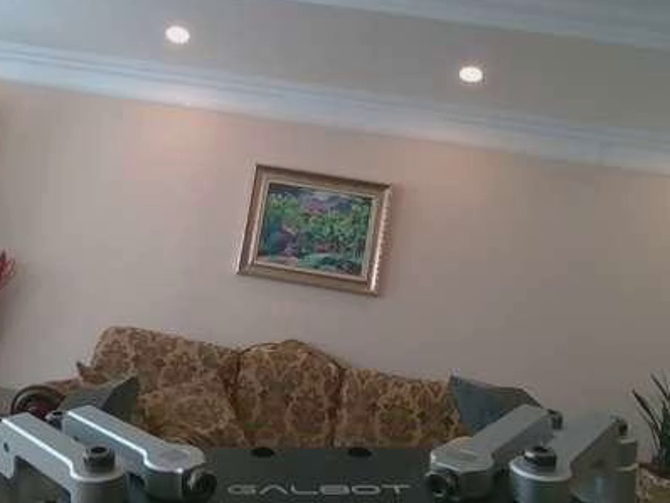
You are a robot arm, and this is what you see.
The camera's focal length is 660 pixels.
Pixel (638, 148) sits 12.9 ft from the camera.
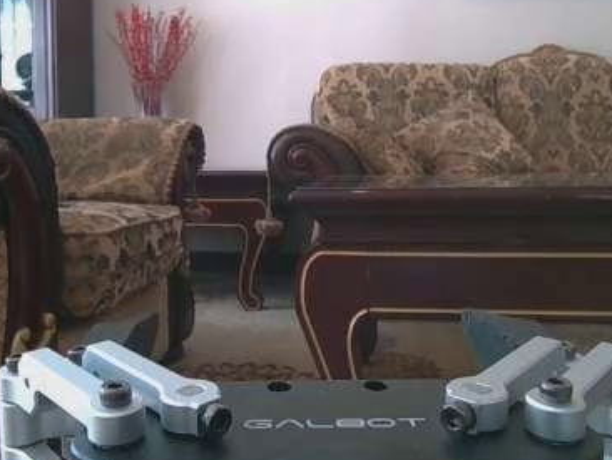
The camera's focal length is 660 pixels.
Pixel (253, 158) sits 10.3 ft from the camera.
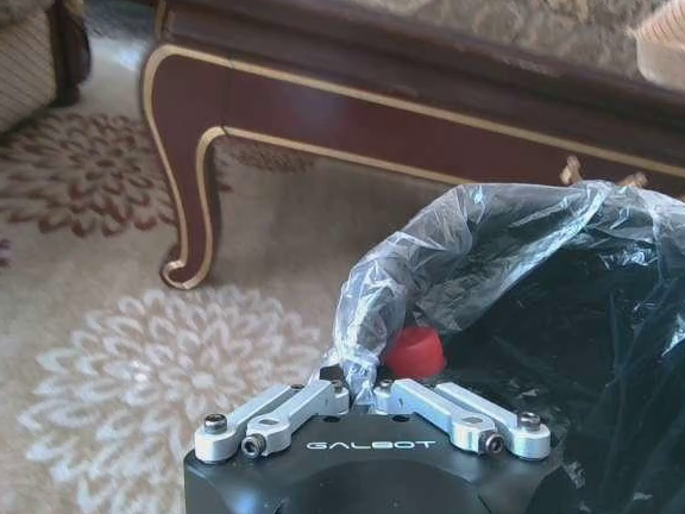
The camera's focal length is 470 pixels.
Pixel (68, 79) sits 4.0 ft from the camera.
